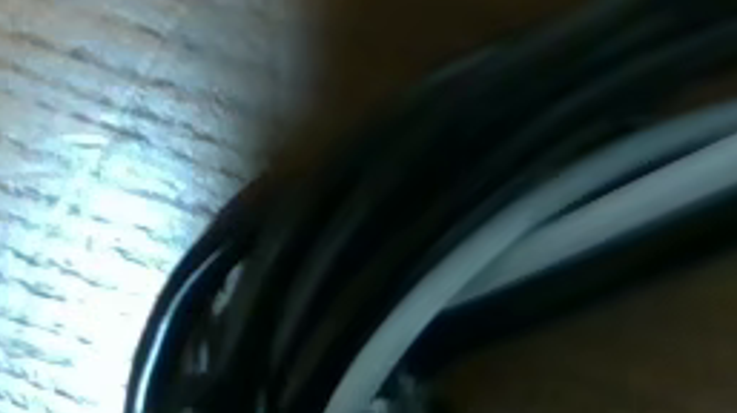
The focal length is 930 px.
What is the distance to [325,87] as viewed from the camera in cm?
9.1

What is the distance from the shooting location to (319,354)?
3.39 inches

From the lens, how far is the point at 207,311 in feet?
0.305

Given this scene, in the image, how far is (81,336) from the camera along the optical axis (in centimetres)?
10.1

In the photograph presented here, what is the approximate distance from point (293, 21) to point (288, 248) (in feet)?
0.071

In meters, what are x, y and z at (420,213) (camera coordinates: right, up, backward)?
(0.004, 0.000, -0.084)

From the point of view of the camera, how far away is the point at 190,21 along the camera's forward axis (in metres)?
0.090

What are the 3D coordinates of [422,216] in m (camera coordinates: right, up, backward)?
(0.005, -0.001, -0.083)

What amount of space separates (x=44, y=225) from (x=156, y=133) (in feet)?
0.054

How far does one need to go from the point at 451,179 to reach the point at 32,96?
0.144ft

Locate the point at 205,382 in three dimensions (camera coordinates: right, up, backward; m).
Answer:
(-0.016, -0.017, -0.089)

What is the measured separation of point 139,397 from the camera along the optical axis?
9.7 cm

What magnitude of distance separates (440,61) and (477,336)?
2.6 centimetres

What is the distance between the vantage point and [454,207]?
0.083 meters

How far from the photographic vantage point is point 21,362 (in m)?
0.103

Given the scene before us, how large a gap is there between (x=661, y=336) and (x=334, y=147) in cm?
3.8

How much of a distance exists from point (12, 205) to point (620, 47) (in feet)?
0.207

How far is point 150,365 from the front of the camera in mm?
96
